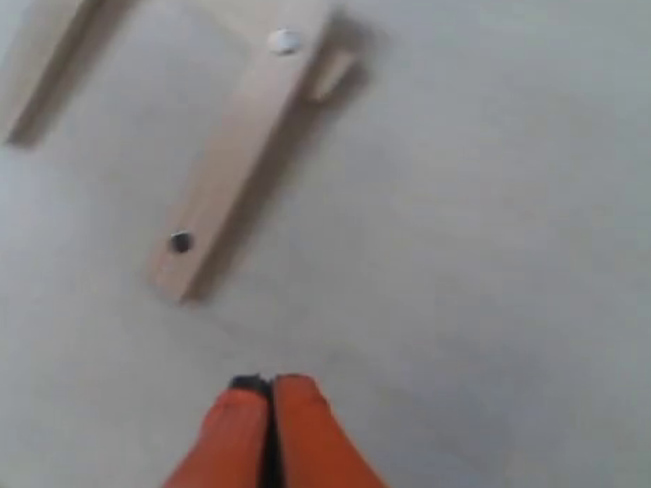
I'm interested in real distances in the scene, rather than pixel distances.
[INFO] point-to-point distance pixel column 125, row 230–pixel column 577, row 473: 162 mm
[INFO] point-to-point distance pixel column 575, row 338–pixel column 437, row 70: 91 mm
[INFO] point-to-point distance pixel column 427, row 35–pixel column 393, row 372: 106 mm
[INFO] pixel column 44, row 153 depth: 242 mm
[INFO] camera depth of pixel column 125, row 230: 236 mm
